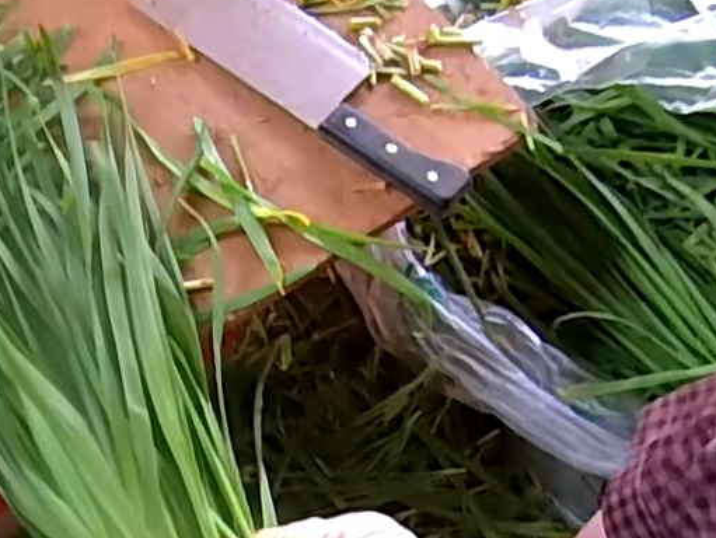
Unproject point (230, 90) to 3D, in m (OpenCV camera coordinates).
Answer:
(-0.087, -0.118, 0.566)

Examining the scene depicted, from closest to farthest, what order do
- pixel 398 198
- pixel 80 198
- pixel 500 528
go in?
pixel 80 198, pixel 398 198, pixel 500 528

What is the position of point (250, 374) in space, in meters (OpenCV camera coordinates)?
(-0.102, 0.099, 0.763)

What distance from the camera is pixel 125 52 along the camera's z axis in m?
0.572

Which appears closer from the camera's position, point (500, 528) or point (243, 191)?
point (243, 191)

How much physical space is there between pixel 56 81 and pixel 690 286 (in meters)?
0.478

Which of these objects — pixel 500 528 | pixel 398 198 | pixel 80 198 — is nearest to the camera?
pixel 80 198

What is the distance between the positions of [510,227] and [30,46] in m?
0.391

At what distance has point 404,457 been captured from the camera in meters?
0.703

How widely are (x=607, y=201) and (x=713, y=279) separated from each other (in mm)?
98

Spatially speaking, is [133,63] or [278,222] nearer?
[278,222]

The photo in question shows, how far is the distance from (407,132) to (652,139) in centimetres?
28.3

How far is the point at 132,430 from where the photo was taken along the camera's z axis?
0.407 m

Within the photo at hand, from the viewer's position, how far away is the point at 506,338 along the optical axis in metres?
0.636

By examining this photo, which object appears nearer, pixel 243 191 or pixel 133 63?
pixel 243 191

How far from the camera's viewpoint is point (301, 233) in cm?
50.9

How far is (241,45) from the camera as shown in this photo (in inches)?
22.95

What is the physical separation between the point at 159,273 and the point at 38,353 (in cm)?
8.2

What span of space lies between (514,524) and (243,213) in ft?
1.221

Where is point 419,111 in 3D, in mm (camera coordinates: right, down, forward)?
(38, -103, 575)

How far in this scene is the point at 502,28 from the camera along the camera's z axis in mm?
756

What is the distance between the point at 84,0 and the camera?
591 mm

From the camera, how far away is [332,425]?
2.353 ft
